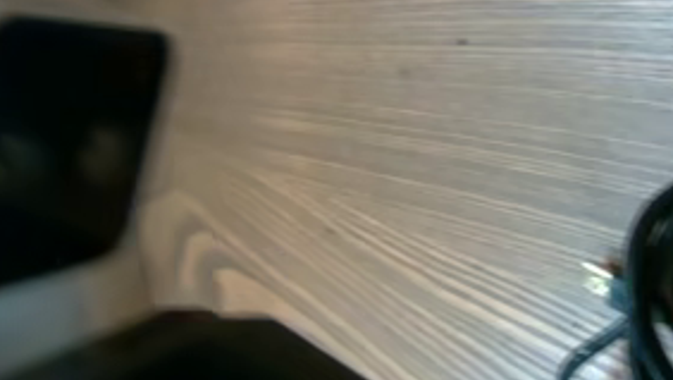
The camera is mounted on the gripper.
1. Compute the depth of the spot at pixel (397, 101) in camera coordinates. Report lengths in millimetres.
From where the picture was taken, the spot at pixel (397, 101) is about 388 millimetres away.
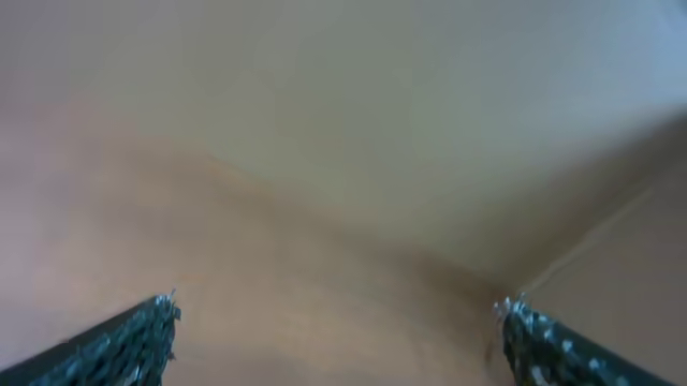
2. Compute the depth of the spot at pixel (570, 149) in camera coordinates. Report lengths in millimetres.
From where the picture was taken, the spot at pixel (570, 149) is about 817 millimetres away.
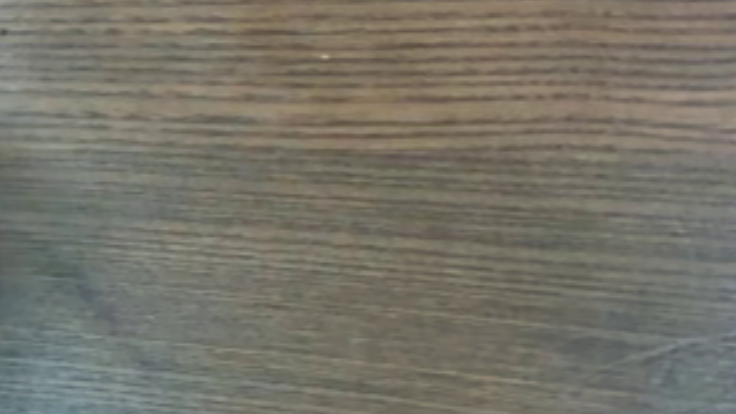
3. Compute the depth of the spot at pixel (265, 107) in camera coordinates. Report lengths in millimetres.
From where the picture was taken, the spot at pixel (265, 107) is about 182 millimetres away.
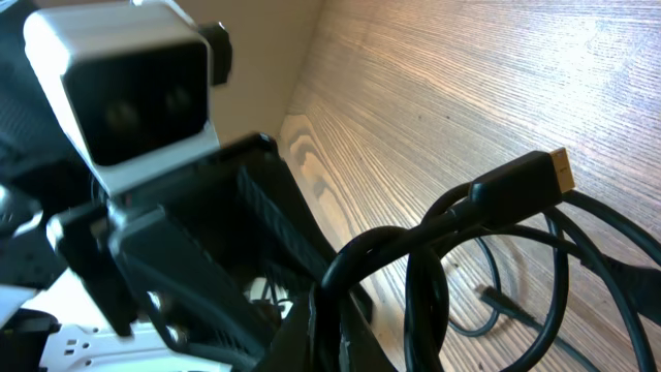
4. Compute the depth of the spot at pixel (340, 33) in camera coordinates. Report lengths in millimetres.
From where the picture was taken, the spot at pixel (340, 33) is about 660 millimetres away.
